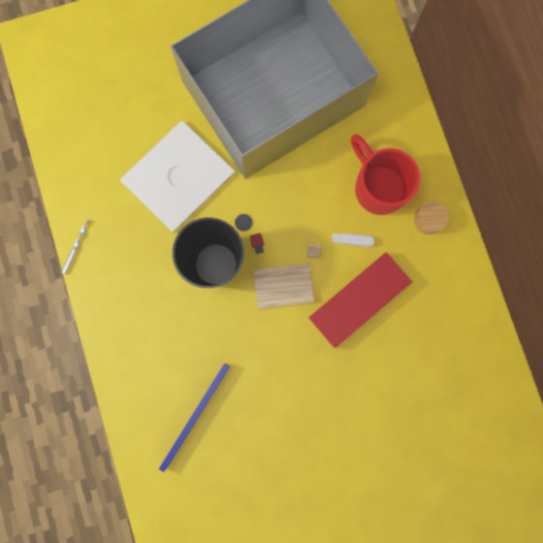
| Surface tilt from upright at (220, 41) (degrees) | 0 |
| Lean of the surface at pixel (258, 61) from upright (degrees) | 90 |
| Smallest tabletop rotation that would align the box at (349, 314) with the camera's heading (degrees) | 48 |
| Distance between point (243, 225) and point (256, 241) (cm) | 3.1 |
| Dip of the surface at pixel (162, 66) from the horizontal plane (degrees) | 0 |
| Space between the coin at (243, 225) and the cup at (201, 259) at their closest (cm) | 2.7 |
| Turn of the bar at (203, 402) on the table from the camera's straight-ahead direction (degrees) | 30 |
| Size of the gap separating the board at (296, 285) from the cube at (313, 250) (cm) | 0.8 |
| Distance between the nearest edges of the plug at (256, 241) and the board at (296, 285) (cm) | 2.2 |
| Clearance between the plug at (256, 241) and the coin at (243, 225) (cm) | 0.9 |
